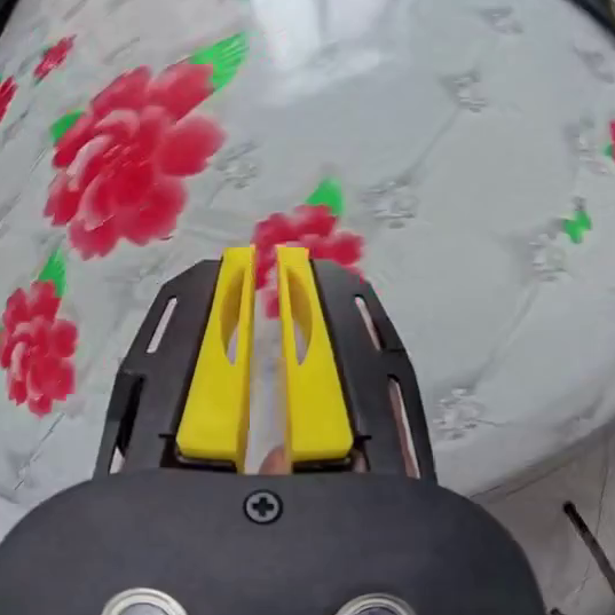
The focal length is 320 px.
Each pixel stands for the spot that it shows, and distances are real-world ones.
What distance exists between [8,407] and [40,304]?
7.43 inches

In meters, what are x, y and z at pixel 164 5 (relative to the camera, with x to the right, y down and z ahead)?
(-0.229, -0.520, 0.357)

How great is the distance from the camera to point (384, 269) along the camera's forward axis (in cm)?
30.6

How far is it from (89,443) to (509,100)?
2.161ft

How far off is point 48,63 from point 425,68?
2.339 feet

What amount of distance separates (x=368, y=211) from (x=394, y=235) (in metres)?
0.035

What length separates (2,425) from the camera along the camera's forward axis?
1.147 ft

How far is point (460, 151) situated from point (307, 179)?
0.170 metres

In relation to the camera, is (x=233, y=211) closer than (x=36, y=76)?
Yes

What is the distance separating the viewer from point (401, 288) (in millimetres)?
304

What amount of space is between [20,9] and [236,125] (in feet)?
3.588

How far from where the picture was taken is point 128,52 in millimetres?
358

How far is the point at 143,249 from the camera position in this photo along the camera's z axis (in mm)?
334

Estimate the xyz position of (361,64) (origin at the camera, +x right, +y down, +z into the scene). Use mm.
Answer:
(76, -283, 315)

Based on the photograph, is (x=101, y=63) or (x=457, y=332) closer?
(x=457, y=332)

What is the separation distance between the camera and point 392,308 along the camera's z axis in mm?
304

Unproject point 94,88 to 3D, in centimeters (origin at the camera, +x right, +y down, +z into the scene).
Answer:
(-33.6, -34.8, 36.2)

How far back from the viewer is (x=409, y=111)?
308mm

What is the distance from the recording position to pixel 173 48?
34.7cm

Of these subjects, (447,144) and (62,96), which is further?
(62,96)

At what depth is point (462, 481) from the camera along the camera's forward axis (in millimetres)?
289
